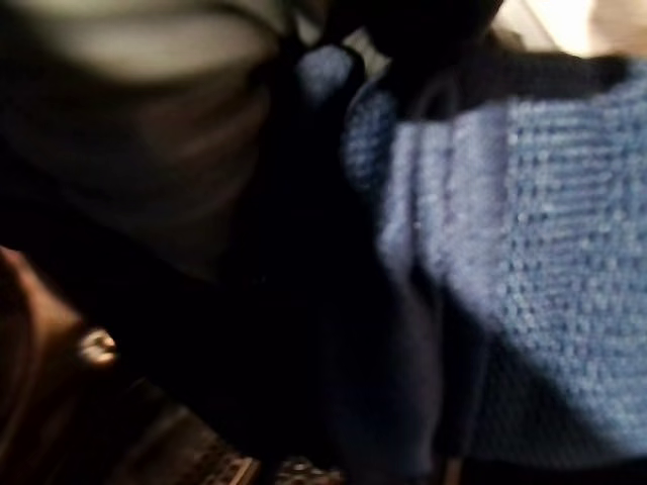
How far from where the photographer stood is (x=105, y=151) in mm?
55

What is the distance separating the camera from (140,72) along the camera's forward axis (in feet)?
0.157

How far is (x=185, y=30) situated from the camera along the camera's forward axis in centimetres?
4.7

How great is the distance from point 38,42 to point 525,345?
91mm

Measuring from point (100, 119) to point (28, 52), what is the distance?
0.012 metres

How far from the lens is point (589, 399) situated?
0.060m

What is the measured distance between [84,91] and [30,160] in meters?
0.019

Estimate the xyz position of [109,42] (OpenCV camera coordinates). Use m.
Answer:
(-0.028, -0.030, 0.044)

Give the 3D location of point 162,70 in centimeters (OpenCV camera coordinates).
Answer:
(-2.3, -2.9, 4.9)

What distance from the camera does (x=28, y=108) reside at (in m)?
0.050

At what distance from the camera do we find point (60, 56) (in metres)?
0.044

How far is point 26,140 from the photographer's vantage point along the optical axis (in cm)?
5.3

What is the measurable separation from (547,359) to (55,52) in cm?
9.4

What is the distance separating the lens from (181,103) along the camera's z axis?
5.4 centimetres

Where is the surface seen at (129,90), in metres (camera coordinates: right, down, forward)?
(-0.027, -0.026, 0.049)

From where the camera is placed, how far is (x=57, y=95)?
0.159 feet

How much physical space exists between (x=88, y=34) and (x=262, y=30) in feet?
0.087
